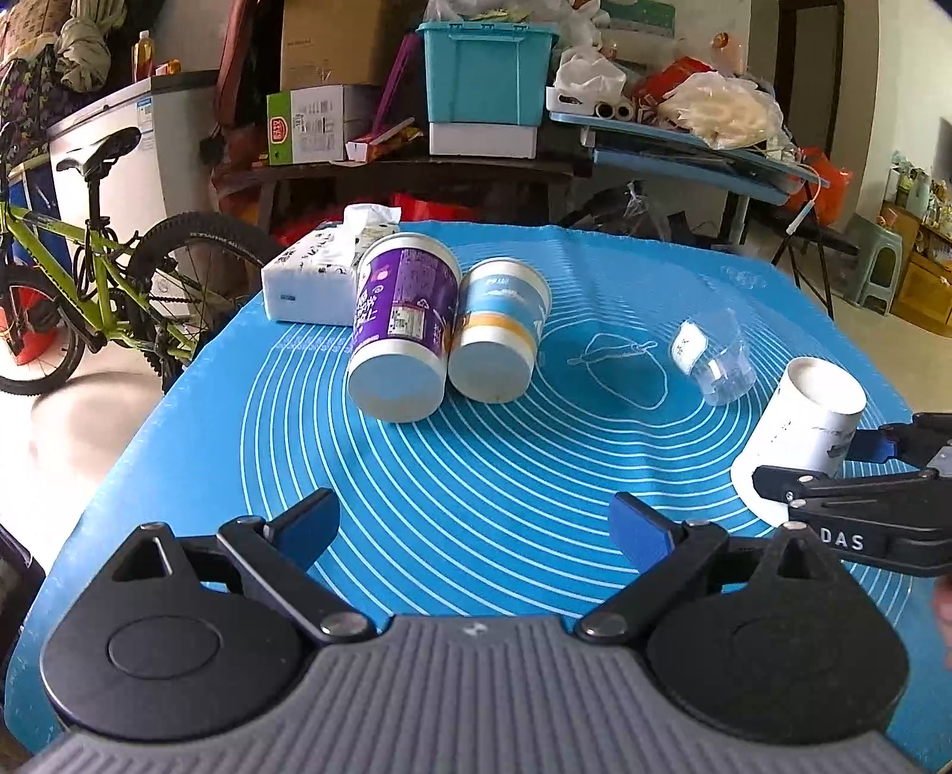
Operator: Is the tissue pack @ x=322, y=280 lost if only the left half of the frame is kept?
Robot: No
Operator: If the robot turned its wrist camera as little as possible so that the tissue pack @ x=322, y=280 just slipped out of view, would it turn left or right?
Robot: Right
